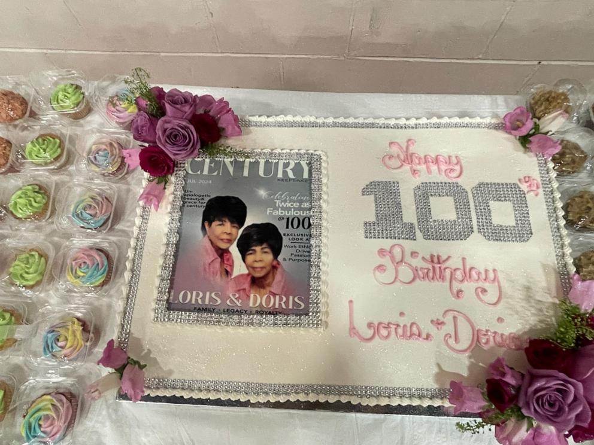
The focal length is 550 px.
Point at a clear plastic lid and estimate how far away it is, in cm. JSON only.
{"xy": [61, 339], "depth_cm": 73.8}
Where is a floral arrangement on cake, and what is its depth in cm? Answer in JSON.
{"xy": [175, 131], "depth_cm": 78.2}
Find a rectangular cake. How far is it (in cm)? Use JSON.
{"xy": [345, 264], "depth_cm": 76.1}
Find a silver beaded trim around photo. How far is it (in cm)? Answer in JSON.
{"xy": [249, 319], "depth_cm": 73.8}
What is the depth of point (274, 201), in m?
0.797
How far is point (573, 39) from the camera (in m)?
0.921
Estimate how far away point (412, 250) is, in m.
0.765
